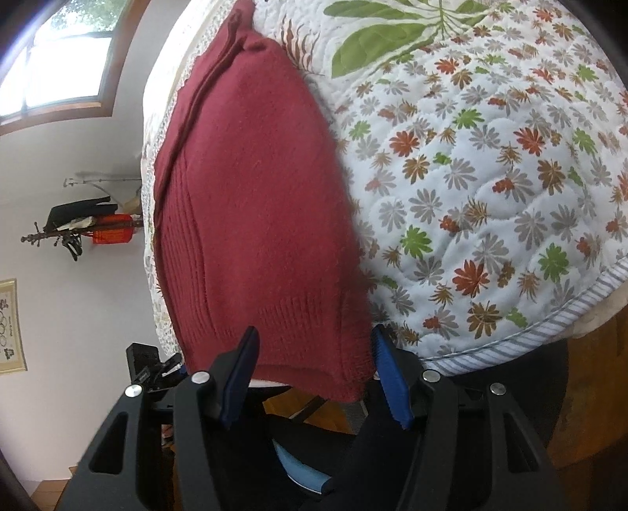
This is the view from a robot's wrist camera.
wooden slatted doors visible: no
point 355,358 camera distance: 11.4 cm
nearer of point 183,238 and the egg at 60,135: not in this picture
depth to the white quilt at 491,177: 6.2 cm
